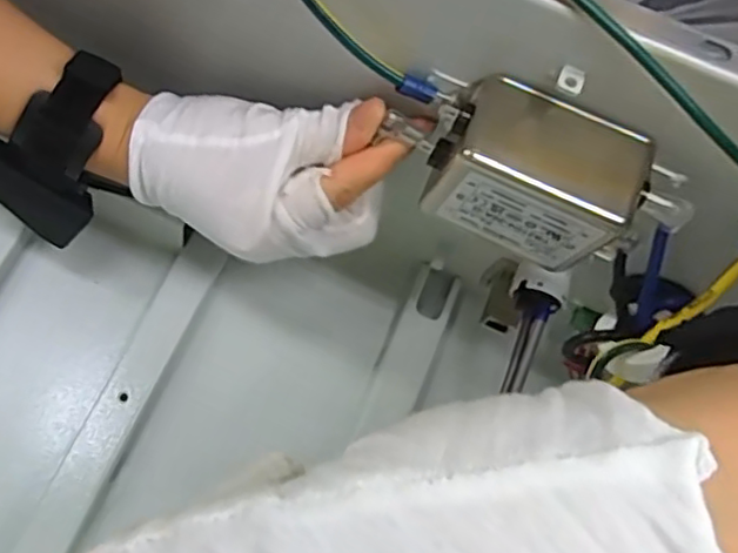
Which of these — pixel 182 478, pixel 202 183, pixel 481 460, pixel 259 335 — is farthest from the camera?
pixel 259 335

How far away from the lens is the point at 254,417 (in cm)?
39.0

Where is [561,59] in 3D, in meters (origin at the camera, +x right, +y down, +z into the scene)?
(0.063, -0.075, 0.253)

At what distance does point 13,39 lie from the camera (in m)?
0.272

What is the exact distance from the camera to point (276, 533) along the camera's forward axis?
113 millimetres

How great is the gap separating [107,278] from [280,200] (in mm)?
150

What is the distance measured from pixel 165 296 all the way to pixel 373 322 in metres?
0.123

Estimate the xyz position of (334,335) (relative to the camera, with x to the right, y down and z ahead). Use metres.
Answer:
(-0.023, 0.033, 0.415)

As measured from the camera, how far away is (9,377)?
0.359 metres

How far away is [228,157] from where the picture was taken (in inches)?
11.35

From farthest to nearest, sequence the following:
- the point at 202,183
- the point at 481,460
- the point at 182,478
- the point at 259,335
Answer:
the point at 259,335 → the point at 182,478 → the point at 202,183 → the point at 481,460

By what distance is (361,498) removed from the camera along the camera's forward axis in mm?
114

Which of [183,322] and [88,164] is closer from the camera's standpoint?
[88,164]

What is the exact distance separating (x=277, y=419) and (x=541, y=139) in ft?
0.689

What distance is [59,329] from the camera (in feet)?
1.219

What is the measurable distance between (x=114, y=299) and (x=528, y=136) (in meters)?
0.238

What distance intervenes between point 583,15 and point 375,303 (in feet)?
0.737

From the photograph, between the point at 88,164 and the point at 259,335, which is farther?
the point at 259,335

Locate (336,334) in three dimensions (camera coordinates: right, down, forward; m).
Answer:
(-0.022, 0.033, 0.416)

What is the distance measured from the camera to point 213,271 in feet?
1.285

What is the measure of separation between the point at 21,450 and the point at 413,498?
0.996ft

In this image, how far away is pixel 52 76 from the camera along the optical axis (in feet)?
0.924

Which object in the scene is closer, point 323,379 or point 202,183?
point 202,183
